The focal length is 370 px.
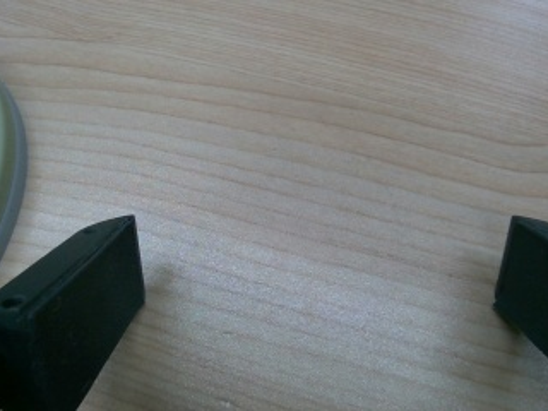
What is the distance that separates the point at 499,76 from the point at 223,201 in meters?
0.105

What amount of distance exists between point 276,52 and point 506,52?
84 mm

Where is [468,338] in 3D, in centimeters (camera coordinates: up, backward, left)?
(-3.3, -9.0, -4.8)

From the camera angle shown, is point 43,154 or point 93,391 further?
point 43,154

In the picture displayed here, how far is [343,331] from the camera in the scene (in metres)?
0.092

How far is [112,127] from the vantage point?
0.122 metres

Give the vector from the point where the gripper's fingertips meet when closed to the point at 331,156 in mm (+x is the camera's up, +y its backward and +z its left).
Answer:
(24, -3, -5)

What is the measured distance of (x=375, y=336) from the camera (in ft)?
0.299

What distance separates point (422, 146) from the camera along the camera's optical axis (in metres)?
0.115

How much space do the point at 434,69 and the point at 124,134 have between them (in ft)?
0.355

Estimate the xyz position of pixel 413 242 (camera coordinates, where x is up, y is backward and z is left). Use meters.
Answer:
(-0.010, -0.102, -0.039)

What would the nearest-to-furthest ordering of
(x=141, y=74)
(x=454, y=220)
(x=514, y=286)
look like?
(x=514, y=286), (x=454, y=220), (x=141, y=74)

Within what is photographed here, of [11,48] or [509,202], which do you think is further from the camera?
[11,48]

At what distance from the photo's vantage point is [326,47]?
0.136 m

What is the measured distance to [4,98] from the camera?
119mm

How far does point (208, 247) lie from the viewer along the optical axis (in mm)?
103

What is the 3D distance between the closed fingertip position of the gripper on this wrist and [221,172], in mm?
34

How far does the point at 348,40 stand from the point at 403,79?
0.026m

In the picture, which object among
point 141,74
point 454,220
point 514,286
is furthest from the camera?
point 141,74

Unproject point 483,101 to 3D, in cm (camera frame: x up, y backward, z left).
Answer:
(3.5, -12.2, -7.1)

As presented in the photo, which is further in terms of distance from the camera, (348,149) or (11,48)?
(11,48)

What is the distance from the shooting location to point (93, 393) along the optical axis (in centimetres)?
8.8

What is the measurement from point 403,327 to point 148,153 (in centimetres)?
8.9

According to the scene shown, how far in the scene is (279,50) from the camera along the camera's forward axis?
136 mm

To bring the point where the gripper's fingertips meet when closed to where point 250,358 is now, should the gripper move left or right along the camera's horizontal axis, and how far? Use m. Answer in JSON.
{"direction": "left", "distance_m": 0.018}

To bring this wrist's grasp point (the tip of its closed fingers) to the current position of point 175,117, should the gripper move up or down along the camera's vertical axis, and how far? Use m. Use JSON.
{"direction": "up", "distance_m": 0.038}
